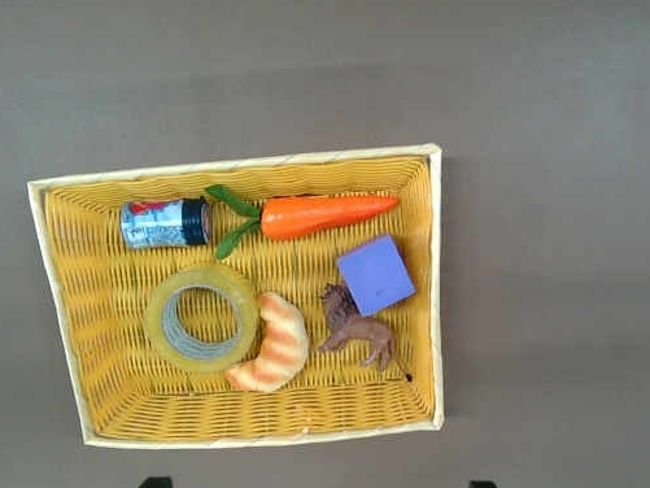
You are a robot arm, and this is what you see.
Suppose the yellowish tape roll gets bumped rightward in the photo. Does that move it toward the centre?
yes

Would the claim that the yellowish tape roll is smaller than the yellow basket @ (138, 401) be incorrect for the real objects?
no

